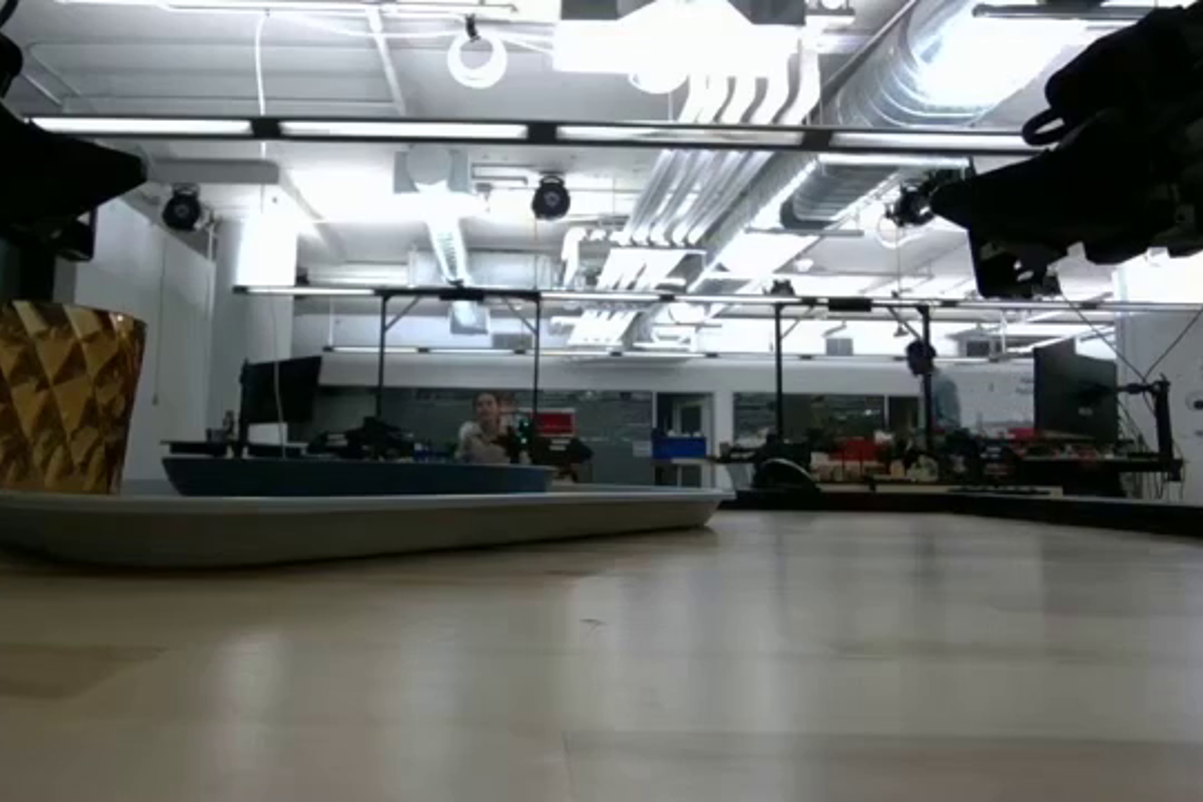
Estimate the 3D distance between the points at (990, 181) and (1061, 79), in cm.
9.9
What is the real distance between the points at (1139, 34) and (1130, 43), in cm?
0.7
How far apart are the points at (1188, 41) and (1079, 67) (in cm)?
4.9
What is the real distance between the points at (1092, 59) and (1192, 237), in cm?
10.3
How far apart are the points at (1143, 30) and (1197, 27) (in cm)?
2.2
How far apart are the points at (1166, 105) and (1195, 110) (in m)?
0.033
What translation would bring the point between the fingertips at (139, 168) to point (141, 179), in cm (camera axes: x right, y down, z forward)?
0.1, 0.5, 0.1
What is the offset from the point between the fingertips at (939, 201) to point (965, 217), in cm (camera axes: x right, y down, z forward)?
1.2, 0.8, -0.2
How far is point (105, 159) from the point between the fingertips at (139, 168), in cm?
1.5
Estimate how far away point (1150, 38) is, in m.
0.349
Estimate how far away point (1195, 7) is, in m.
0.338
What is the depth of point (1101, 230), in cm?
34.1
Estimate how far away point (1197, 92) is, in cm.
34.7
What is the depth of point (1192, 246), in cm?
36.8
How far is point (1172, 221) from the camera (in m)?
0.341
